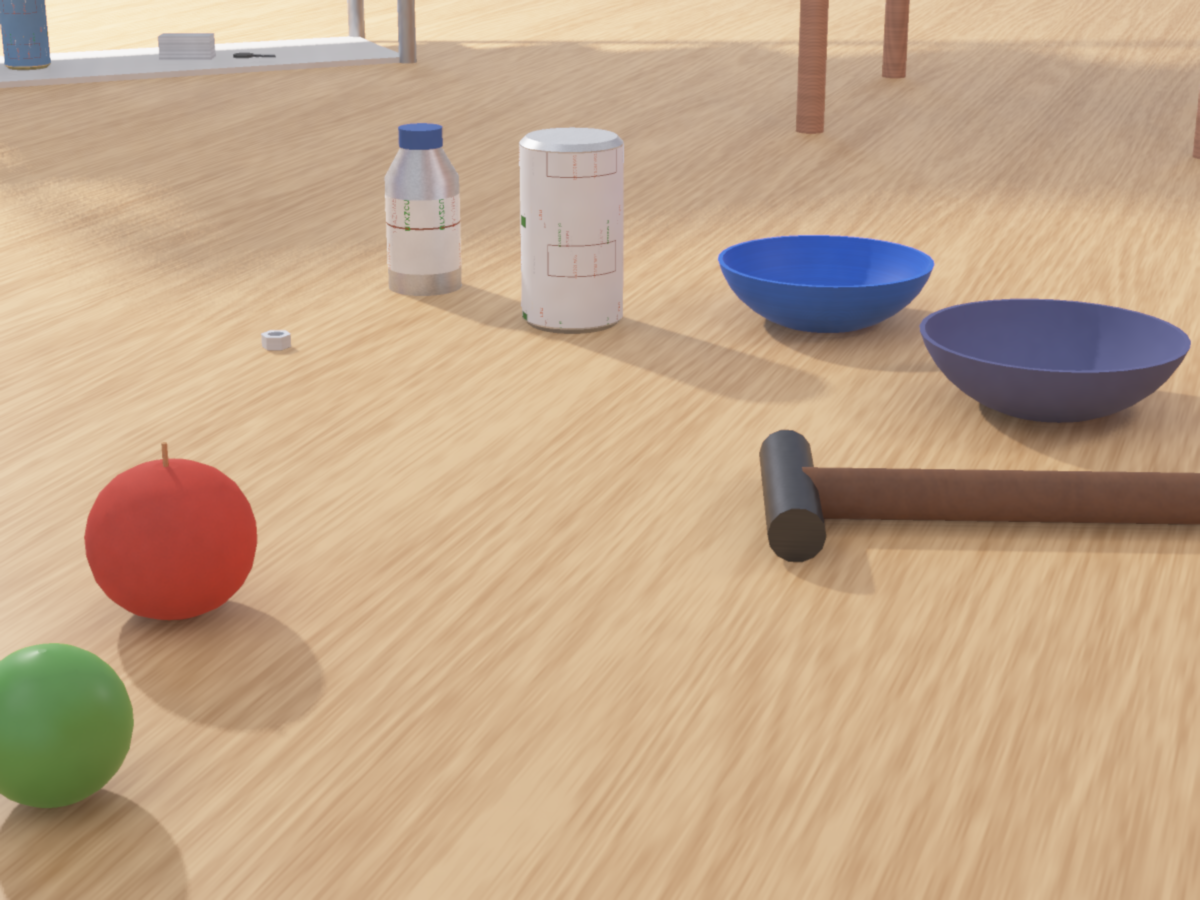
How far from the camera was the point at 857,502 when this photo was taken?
0.92 m

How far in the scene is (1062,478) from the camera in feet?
3.00

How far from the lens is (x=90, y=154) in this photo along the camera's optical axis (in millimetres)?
1802

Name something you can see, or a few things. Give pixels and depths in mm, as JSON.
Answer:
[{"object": "bottle", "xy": [423, 215], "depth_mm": 1304}, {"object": "ball", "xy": [60, 725], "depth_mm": 646}]

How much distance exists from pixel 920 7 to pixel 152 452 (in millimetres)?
2105

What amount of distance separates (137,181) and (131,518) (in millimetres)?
960

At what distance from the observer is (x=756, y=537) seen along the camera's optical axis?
91.0 centimetres

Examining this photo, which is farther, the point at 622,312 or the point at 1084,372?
the point at 622,312

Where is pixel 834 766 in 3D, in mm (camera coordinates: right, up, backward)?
(85, -115, -702)

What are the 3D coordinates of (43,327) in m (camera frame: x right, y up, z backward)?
(-0.361, 0.079, -1.250)

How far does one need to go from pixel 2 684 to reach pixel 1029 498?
48.5 cm

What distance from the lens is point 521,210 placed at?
123.0cm

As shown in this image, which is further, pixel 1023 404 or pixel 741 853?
pixel 1023 404

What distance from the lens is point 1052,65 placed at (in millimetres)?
2333

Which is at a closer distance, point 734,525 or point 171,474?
point 171,474

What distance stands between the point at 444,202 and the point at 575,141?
0.460ft

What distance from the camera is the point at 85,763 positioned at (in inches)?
25.69

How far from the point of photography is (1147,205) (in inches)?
62.75
